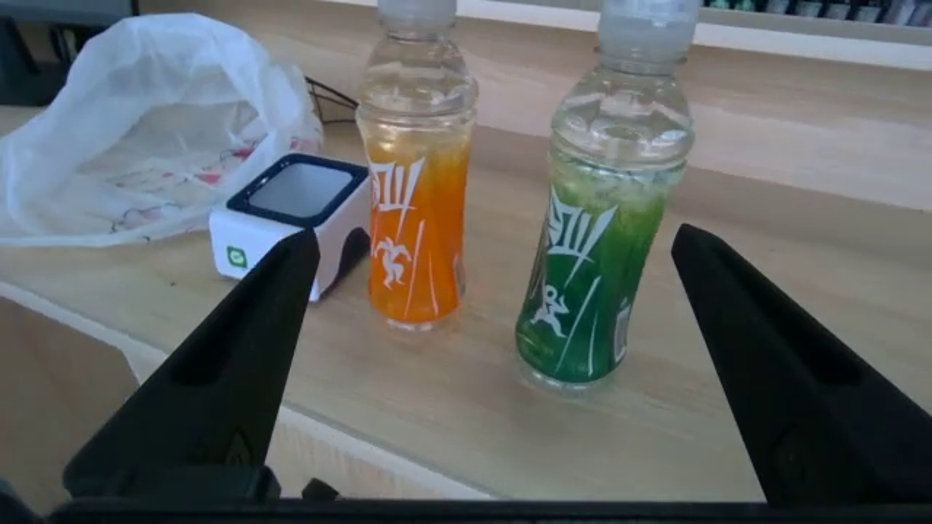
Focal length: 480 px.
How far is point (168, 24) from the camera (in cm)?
54.9
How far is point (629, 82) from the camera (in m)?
0.222
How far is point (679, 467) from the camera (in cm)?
27.2
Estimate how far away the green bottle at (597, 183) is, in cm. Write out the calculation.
Actual span ≈ 5.9 cm
Edge pixels: (550, 168), (666, 206)
Apparent span = √((666 − 550)² + (206 − 168)²) = 122 px
Distance = focal length × actual span / apparent span = 480 × 5.9 / 122 = 23.2 cm
